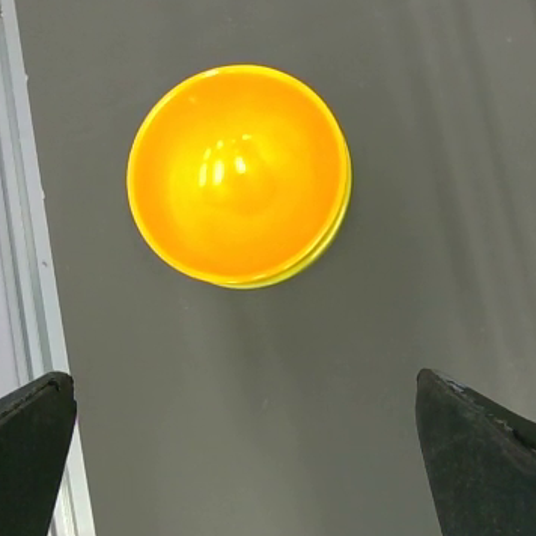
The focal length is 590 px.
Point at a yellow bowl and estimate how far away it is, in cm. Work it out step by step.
Position in the image: (238, 169)
Edges: (127, 176), (350, 176)
Apparent size = 350 − 127 = 223 px
True size ≈ 11.3 cm
Depth = focal length × true size / apparent size = 590 × 11.3 / 223 = 29.9 cm
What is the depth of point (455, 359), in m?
0.327
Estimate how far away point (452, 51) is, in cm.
33.7
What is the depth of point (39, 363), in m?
0.447
